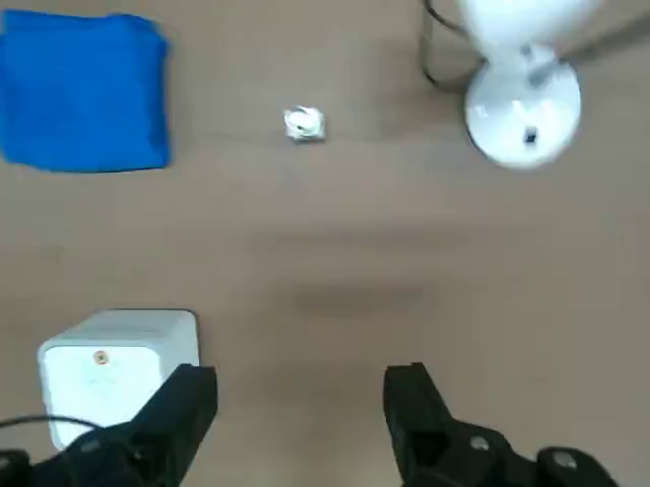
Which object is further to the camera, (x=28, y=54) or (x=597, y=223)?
(x=597, y=223)

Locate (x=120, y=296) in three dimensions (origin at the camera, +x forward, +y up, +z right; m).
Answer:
(0.553, -0.070, -0.294)

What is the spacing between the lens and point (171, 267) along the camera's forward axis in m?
0.543

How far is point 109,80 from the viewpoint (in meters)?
0.468

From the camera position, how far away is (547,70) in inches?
18.23

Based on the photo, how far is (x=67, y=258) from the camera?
1.786 feet

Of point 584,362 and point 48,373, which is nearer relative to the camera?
point 48,373

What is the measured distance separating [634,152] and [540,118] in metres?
0.140

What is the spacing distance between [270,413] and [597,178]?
1.822ft

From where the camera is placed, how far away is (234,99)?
0.498m

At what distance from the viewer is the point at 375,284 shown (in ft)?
1.772

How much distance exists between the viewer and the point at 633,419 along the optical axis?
1.863 ft

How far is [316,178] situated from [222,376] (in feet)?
1.040

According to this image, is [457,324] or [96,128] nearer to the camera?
[96,128]

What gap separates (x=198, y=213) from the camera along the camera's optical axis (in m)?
0.528

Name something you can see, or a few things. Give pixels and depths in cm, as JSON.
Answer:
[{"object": "button", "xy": [303, 123], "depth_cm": 43.8}, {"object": "small dark switch", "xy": [528, 135], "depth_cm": 47.6}, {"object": "white box", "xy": [117, 366], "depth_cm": 44.6}]

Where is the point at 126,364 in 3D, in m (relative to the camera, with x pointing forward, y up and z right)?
(0.445, -0.134, -0.230)

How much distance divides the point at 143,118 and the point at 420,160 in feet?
1.146
